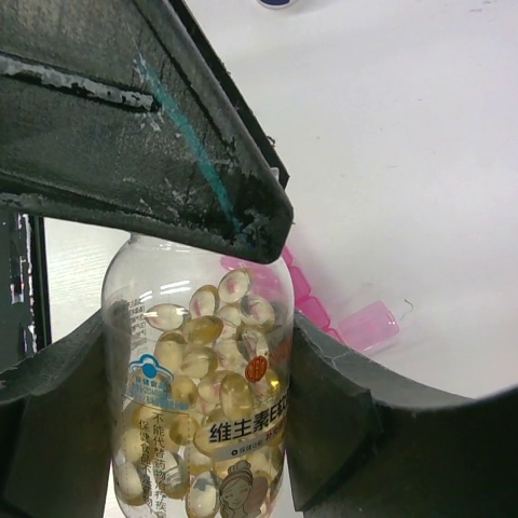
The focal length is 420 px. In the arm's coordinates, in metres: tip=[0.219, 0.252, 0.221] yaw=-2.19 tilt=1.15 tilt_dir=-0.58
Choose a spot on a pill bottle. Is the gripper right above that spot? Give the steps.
Pill bottle: at (199, 321)
Spot straight below the gripper: (199, 307)
Offset right in the image ≈ 0.006 m
Offset up in the image ≈ -0.012 m
Image right, in the arm's axes = (cos(yaw), sin(yaw)) = (cos(-2.19), sin(-2.19)) = (-0.580, -0.814)
Image up, in the arm's axes = (-sin(yaw), cos(yaw)) = (0.814, -0.580)
Move = offset right * image right + offset up * image up = 0.006 * (-0.580, -0.814) + (-0.012) * (0.814, -0.580) = (-0.013, 0.002) m
Goal = tip + move = (0.219, 0.252) + (-0.013, 0.002) = (0.206, 0.254) m
Length of the move = sqrt((-0.013)^2 + 0.002^2) = 0.013 m
Lined up (within 0.02 m)? 0.013 < 0.02, so yes
